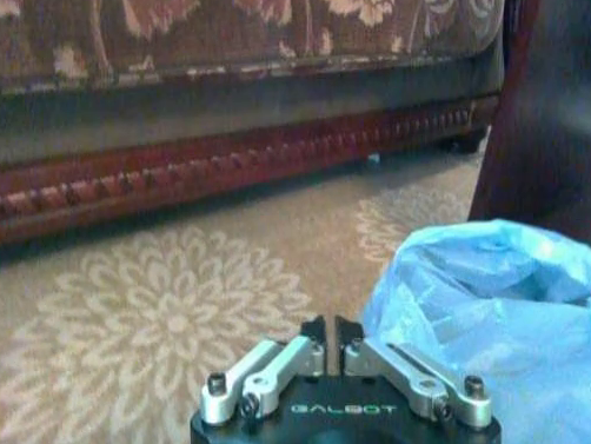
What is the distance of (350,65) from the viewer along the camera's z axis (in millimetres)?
722

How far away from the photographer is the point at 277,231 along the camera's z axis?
81.7 centimetres

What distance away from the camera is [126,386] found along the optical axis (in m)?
0.520

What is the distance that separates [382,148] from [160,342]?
25.28 inches

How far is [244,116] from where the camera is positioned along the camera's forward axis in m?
0.730

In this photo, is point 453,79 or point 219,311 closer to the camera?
point 219,311

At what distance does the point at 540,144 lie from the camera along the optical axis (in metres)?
0.656

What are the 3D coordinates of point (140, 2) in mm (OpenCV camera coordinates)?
(-203, -217, 507)

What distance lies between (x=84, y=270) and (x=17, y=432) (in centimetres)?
23.3

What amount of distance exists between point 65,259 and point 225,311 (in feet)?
0.945

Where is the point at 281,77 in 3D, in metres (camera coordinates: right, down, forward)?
(-0.025, -0.211, 0.742)

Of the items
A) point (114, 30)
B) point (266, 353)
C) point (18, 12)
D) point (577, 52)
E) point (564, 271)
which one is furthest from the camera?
point (577, 52)

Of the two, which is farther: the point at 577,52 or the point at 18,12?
the point at 577,52

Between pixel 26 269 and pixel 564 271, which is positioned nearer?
pixel 564 271

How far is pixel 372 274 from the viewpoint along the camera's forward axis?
2.467 ft

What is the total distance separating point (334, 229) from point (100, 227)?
469 mm

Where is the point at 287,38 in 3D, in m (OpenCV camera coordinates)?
(-0.012, -0.228, 0.629)

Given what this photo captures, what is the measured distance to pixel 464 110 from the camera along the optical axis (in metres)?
1.144

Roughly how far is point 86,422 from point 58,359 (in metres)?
0.098

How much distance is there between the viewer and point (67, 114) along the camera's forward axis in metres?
0.566

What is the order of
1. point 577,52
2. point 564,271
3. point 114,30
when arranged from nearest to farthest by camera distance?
point 564,271
point 114,30
point 577,52

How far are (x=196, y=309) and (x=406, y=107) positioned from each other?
2.207ft

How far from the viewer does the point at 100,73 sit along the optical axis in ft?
1.667
